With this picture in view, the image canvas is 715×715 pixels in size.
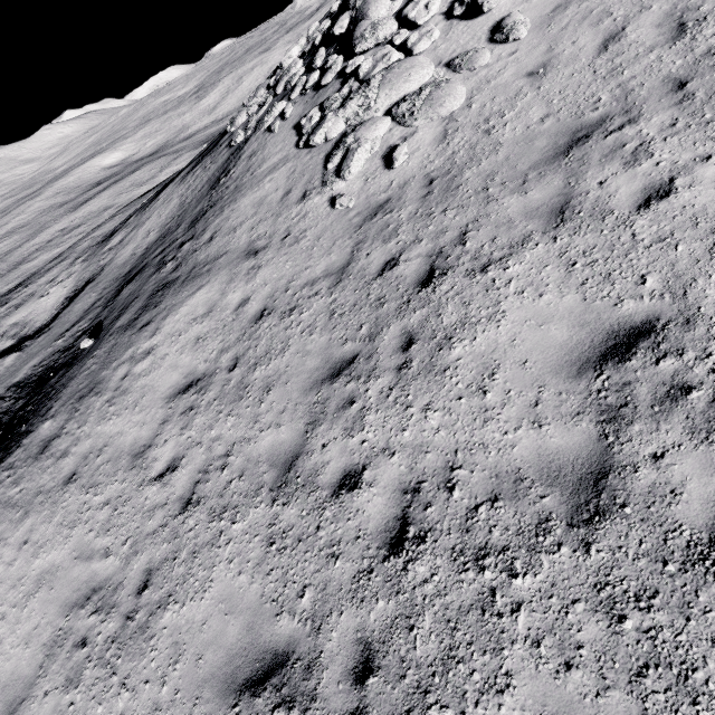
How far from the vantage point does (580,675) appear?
10.2 ft

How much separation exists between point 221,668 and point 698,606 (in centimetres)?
525

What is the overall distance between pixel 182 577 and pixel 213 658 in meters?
1.35

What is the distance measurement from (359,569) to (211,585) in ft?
8.07

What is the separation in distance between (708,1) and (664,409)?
293 inches

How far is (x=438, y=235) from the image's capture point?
6.79 metres

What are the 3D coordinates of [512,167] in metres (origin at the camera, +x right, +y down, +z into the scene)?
(2.90, -3.57, 6.70)

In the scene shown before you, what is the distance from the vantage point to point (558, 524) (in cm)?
374

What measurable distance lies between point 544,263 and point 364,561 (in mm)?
4856

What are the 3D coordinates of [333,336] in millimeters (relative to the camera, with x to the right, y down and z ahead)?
(-459, -395, 6836)

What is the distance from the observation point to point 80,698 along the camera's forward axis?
533 centimetres

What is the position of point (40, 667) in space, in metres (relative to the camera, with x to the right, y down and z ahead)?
(-5.26, 5.15, 5.93)

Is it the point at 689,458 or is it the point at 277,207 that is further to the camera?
the point at 277,207

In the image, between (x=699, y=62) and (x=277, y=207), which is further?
(x=277, y=207)

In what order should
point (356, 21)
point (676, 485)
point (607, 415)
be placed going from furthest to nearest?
point (356, 21)
point (607, 415)
point (676, 485)

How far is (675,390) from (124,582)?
851cm

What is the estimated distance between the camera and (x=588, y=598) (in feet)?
11.0

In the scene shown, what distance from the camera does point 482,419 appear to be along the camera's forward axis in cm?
468

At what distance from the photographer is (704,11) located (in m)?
6.02

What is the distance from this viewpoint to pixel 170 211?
1898 centimetres

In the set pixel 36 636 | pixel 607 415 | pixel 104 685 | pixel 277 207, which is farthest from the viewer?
pixel 277 207

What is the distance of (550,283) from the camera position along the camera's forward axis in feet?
16.8

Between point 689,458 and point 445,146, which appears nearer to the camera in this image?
point 689,458
